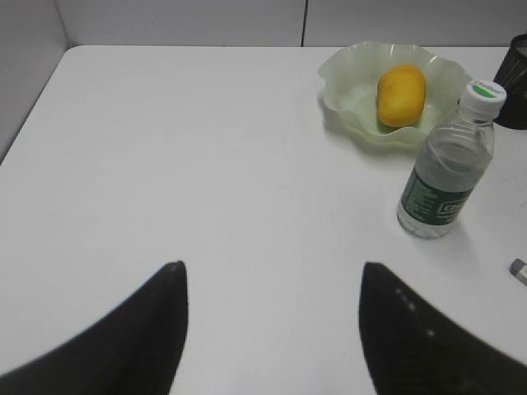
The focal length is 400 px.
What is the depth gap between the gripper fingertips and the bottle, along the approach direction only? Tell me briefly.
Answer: Looks like 244mm.
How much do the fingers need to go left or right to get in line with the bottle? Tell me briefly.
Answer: 159mm to the right, roughly.
